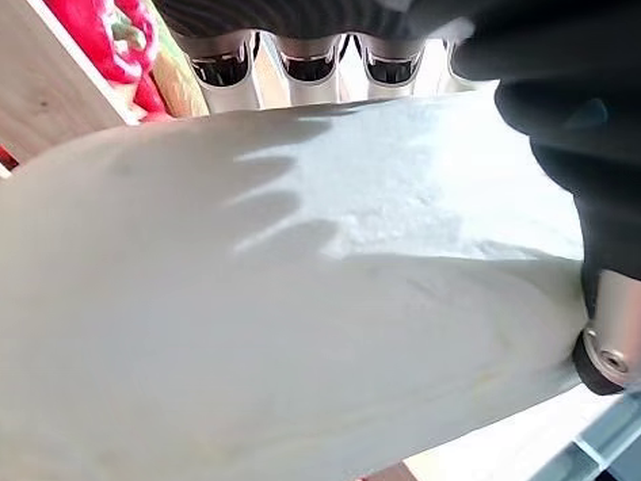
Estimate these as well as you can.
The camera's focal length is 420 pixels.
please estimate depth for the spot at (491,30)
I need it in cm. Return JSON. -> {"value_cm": 6.3}
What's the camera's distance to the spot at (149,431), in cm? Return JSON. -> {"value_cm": 8.6}
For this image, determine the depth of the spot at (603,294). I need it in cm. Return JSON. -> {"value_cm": 8.1}
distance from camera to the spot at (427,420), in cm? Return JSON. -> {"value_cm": 9.1}
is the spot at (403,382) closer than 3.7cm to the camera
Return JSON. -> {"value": false}
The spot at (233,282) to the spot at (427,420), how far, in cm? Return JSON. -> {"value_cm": 5.2}
